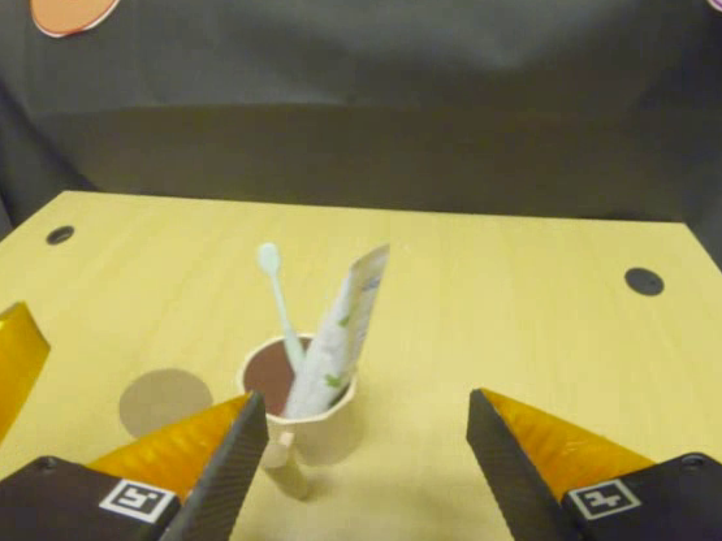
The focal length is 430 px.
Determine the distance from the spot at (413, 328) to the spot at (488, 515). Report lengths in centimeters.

20.4 centimeters

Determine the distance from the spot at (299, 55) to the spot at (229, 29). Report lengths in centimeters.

10.9 centimeters

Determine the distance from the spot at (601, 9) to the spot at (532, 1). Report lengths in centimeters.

8.1 centimeters

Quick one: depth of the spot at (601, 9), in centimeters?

The depth is 30.7 centimeters.

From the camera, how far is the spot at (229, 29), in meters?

Around 0.425 meters.

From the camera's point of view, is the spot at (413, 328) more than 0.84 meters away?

no

